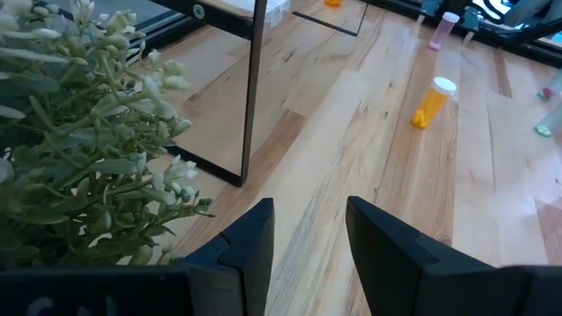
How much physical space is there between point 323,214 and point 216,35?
331 millimetres

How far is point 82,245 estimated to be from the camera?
0.108m

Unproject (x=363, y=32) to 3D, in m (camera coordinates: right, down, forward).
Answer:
(0.151, -0.245, 0.539)

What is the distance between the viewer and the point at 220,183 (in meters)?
0.257

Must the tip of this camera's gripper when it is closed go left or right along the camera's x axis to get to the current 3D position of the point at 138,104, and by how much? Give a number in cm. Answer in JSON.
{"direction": "left", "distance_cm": 6.4}

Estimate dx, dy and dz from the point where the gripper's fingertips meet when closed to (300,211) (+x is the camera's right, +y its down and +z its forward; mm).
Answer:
(5, 26, 141)

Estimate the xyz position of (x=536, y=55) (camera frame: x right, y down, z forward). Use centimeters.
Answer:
(52.9, -22.1, 59.0)

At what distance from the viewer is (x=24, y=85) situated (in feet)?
0.306

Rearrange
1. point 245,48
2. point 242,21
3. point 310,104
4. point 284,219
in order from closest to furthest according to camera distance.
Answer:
point 242,21 → point 284,219 → point 310,104 → point 245,48

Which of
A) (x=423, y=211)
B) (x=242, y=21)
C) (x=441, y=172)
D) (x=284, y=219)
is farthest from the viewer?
(x=441, y=172)

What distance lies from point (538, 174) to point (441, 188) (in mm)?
152

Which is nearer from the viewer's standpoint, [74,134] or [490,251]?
[74,134]

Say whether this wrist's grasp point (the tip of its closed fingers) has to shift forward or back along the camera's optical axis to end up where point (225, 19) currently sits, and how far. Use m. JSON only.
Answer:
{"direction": "forward", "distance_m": 0.047}

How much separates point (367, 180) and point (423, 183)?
6.4cm

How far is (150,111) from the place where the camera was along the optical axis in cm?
10.6

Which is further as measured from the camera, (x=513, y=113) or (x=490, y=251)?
(x=513, y=113)

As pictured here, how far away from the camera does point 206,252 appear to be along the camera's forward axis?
65 millimetres

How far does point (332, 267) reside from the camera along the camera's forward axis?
22.2 centimetres

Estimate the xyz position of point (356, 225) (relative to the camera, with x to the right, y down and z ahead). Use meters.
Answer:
(0.024, 0.021, 0.094)

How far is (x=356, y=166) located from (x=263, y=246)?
234 millimetres

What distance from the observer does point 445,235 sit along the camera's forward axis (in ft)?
0.855

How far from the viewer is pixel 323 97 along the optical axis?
372 mm

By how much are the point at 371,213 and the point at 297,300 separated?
140 mm

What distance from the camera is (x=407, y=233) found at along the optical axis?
7.4cm

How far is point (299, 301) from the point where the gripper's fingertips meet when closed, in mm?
122

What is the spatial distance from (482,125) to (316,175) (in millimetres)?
277

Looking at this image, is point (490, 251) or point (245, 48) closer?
point (490, 251)
